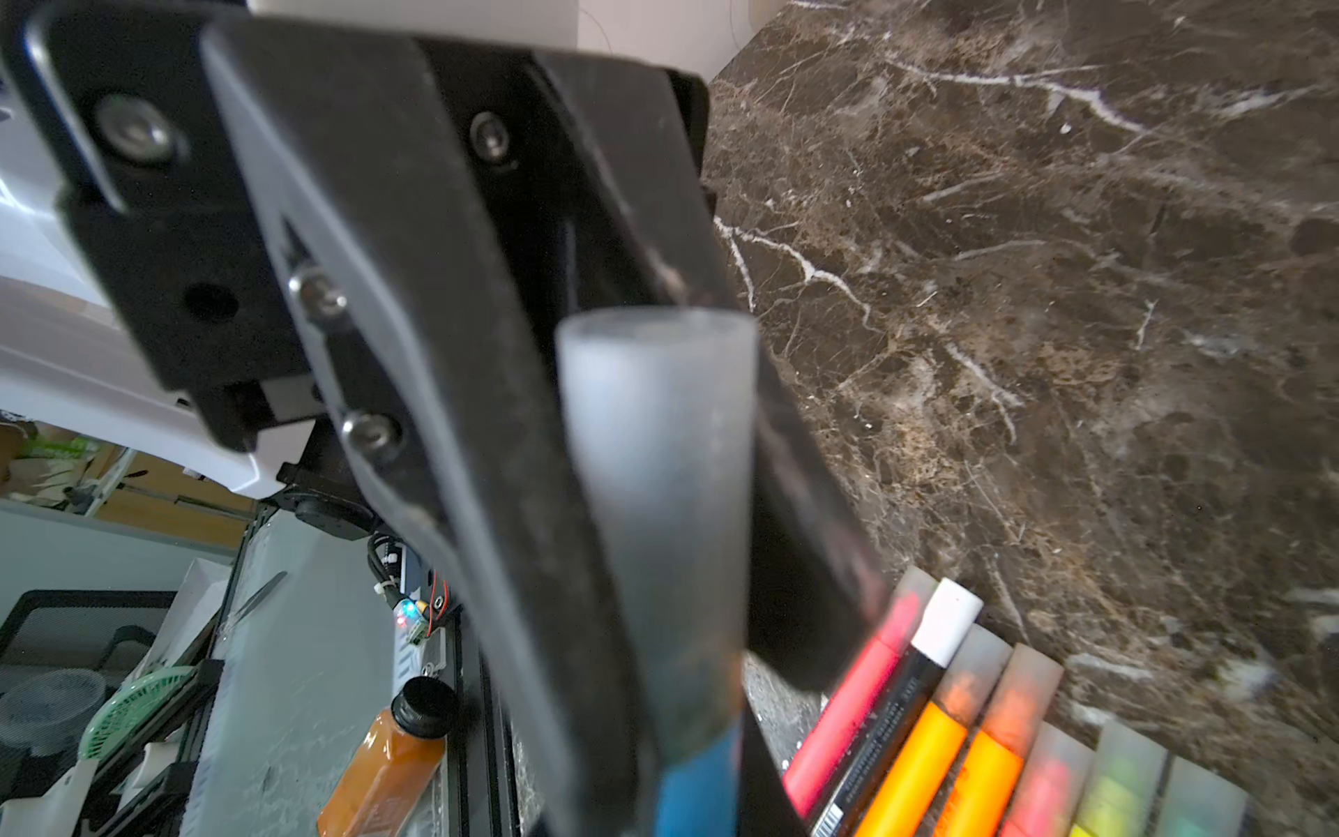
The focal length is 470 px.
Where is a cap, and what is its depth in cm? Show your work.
Position in the image: (950, 612)
Edges: (925, 655), (964, 588)
Apparent span = √((964 - 925)² + (655 - 588)²) = 78 px
Actual span ≈ 3.1 cm
Depth = focal length × actual span / apparent span = 470 × 3.1 / 78 = 18.7 cm
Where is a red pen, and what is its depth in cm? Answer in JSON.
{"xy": [811, 771], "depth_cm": 20.7}
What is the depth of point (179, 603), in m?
1.037
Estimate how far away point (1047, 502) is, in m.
0.206
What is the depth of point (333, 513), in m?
0.349
